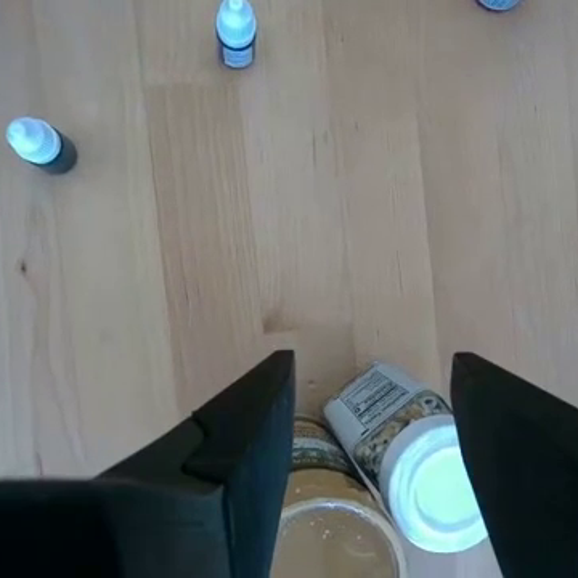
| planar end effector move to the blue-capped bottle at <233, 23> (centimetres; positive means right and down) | -5.3, -8.4 |
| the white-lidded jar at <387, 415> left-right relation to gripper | right |
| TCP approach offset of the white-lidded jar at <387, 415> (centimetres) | 8.3 |
